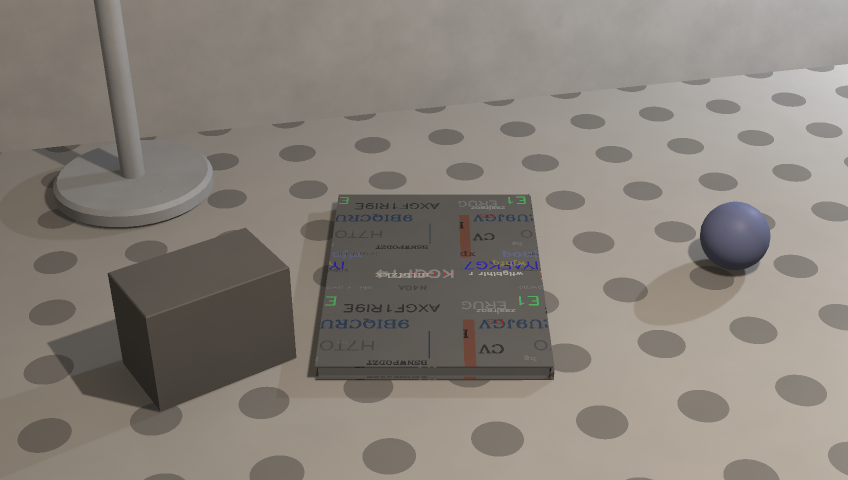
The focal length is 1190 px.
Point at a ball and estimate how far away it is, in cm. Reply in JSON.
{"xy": [735, 235], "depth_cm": 72.6}
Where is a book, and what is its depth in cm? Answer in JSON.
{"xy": [434, 290], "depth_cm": 71.8}
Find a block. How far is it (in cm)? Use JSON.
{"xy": [203, 316], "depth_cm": 62.6}
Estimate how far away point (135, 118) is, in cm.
81.3
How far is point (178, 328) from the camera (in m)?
0.620
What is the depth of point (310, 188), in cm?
84.6
